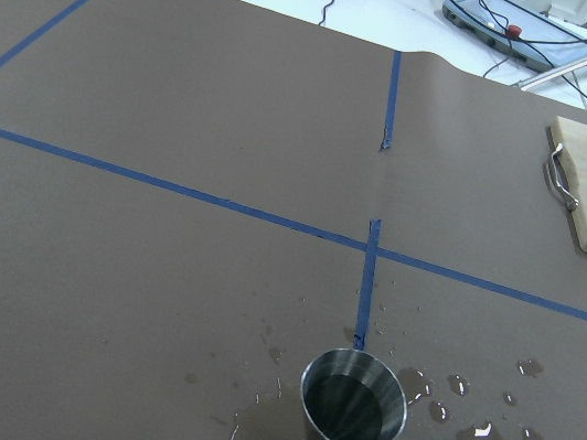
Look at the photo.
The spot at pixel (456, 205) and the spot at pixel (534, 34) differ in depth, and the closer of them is the spot at pixel (456, 205).
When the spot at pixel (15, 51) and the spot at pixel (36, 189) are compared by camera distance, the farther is the spot at pixel (15, 51).
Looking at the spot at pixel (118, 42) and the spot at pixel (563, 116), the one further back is the spot at pixel (563, 116).
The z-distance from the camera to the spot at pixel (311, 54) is 674 millimetres.
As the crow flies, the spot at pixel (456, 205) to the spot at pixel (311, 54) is 289 millimetres.
